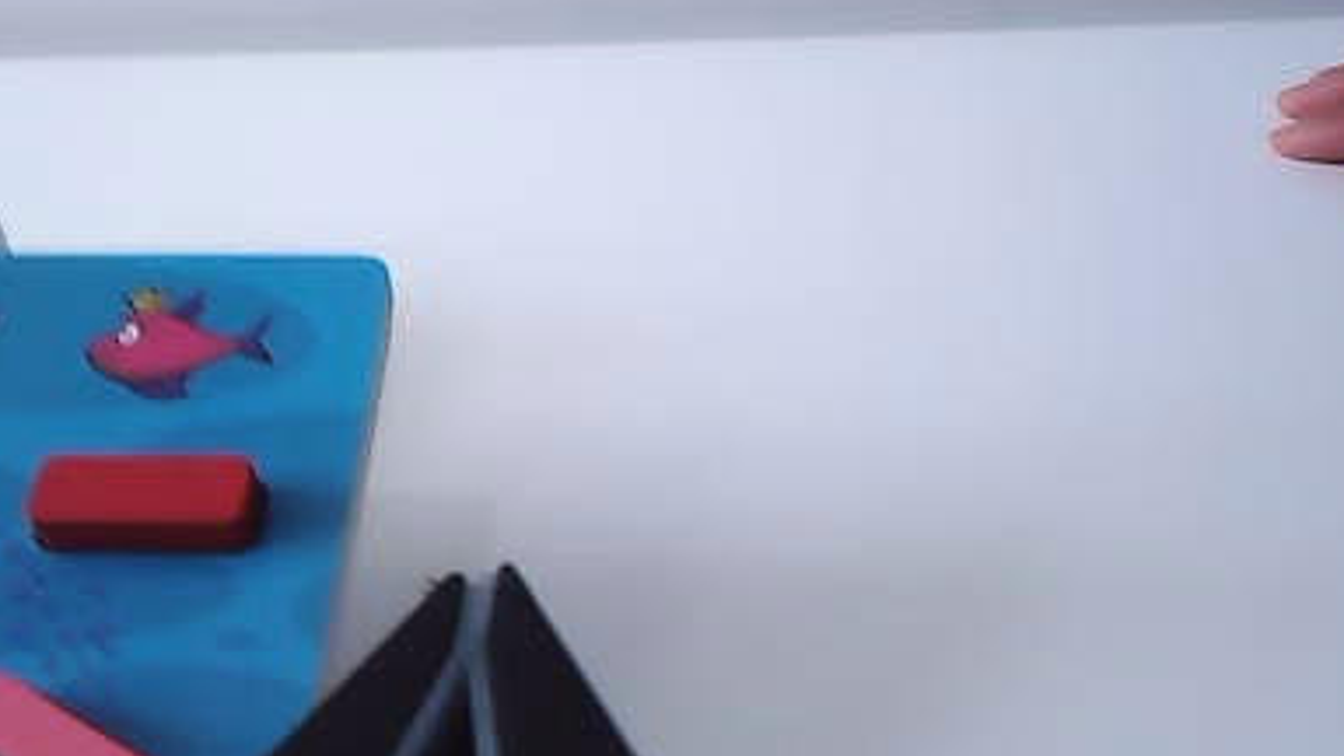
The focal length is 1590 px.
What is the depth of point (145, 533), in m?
0.235
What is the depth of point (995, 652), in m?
0.287
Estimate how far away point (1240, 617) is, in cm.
29.3
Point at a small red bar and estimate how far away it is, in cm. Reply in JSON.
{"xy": [99, 502], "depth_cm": 23.6}
